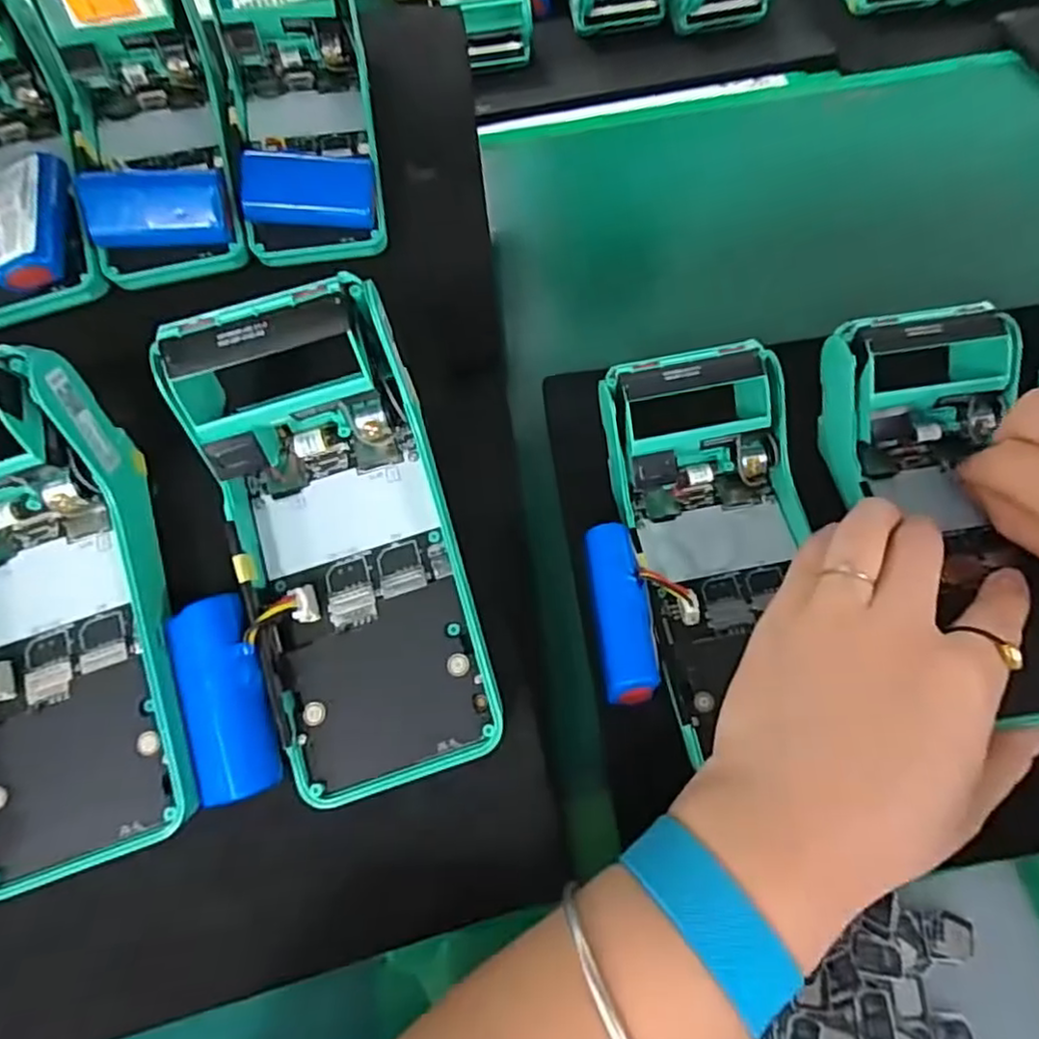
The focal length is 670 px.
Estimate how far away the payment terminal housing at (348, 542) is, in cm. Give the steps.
Opposite edges: (252, 299), (418, 780)
Actual size ≈ 18.8 cm
Size in pixels = √((418 - 252)² + (780 - 299)²) = 509 px
Distance from the camera = focal length × actual size / size in pixels = 670 × 18.8 / 509 = 24.7 cm
